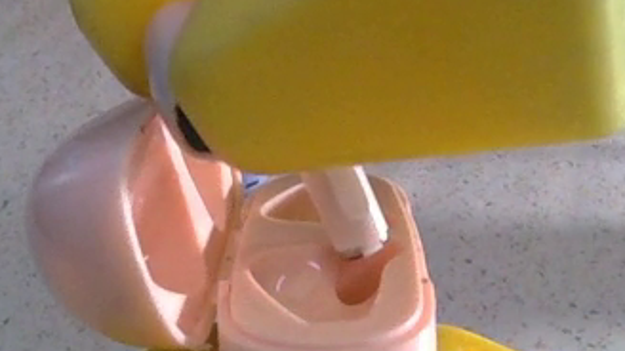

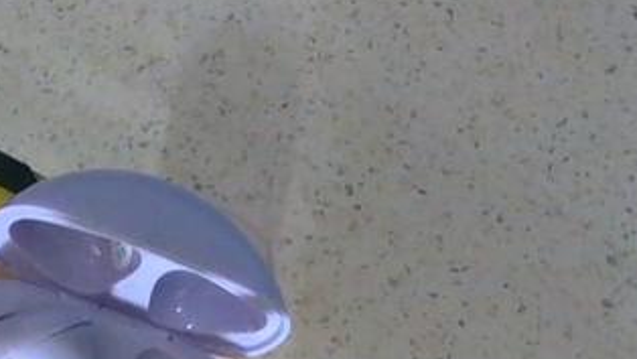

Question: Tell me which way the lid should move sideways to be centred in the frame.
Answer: right

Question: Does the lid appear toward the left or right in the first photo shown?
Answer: left

